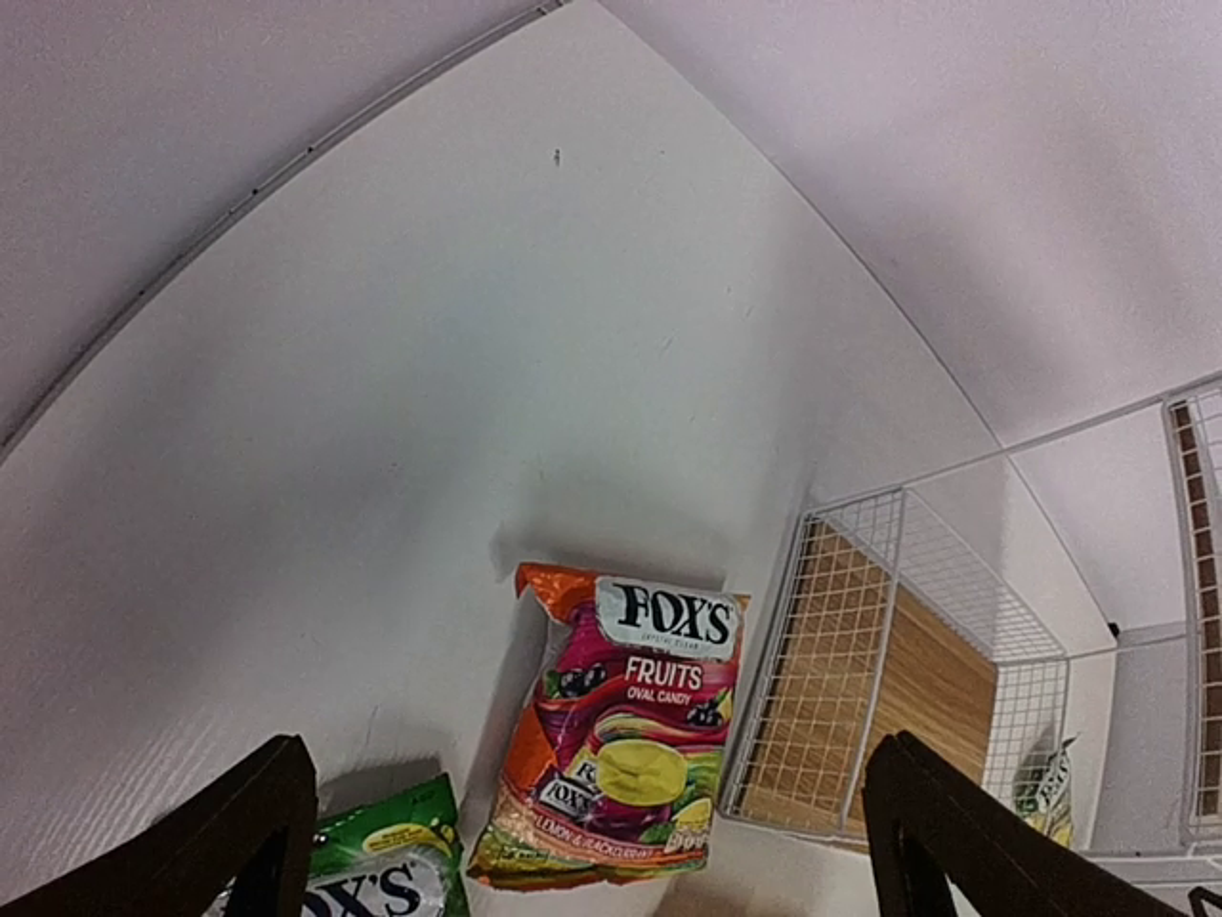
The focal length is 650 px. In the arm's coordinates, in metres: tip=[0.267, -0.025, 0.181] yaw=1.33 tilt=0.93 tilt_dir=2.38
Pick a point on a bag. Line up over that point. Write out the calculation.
Bag: pixel (613, 765)
Spot straight below the gripper: (342, 700)
Error right in the image ≈ 0.107 m
Error up in the image ≈ -0.025 m
Image right, in the arm's axes = (cos(yaw), sin(yaw)) = (cos(1.33), sin(1.33)) = (0.238, 0.971)
Image up, in the arm's axes = (-sin(yaw), cos(yaw)) = (-0.971, 0.238)
Move = error right · image right + error up · image up = 0.107 · (0.238, 0.971) + (-0.025) · (-0.971, 0.238) = (0.050, 0.098) m
Goal = tip + move = (0.267, -0.025) + (0.050, 0.098) = (0.317, 0.073) m
Length of the move = √(0.050² + 0.098²) = 0.110 m
Lined up already (within 0.02 m)? 0.110 ≥ 0.02, so no
